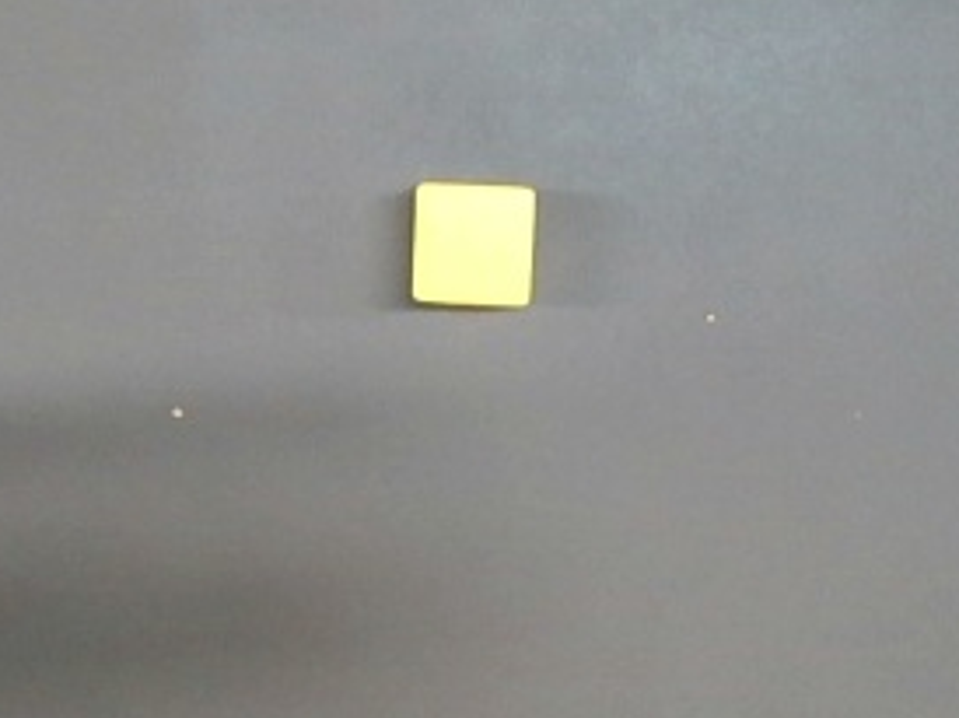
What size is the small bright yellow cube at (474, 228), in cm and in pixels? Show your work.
Physical size ~ 5.1 cm
Edges: (474, 183), (474, 306)
Apparent size = 306 - 183 = 123 px
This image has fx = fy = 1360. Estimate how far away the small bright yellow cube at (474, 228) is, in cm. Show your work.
Depth = focal length * physical size / apparent size = 1360 * 5.1 / 123 = 56.4 cm
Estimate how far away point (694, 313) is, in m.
0.61
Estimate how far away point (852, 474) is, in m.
0.63
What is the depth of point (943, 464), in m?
0.62
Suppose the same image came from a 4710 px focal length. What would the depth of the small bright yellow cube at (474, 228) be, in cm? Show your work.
Depth = focal length * physical size / apparent size = 4710 * 5.1 / 123 = 195.3 cm
